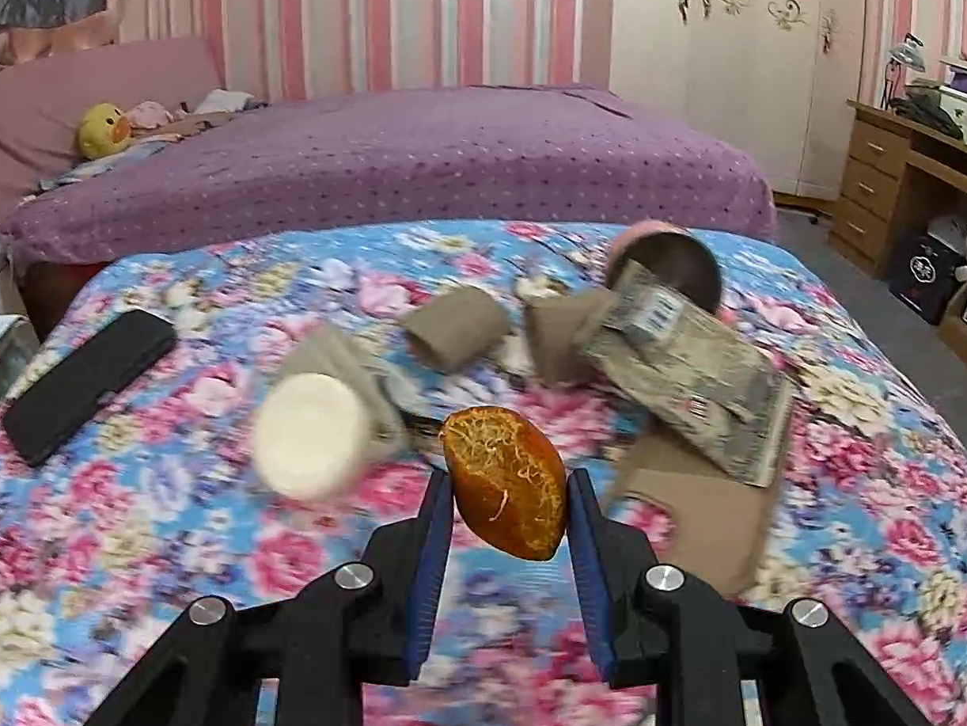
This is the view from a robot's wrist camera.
Question: How far does the whitish roll at (x=311, y=428) lie from the point of view of this shot in meters? Roughly is fine. Return JSON.
Answer: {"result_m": 0.20}

Question: How much jaw opening does the brown paper at (x=460, y=324) require in meters? Roughly is fine. Return JSON.
Answer: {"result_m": 0.06}

Question: What's the depth of the brown paper at (x=460, y=324) in this frame in meters? Roughly is fine. Return JSON.
Answer: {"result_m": 0.28}

